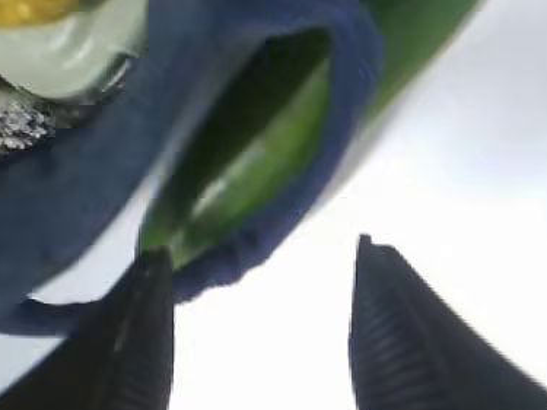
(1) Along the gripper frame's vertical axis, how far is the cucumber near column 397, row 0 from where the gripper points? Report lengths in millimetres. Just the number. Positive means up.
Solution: 20
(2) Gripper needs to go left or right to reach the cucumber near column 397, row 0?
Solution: right
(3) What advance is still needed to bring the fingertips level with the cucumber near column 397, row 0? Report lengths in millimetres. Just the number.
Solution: 137
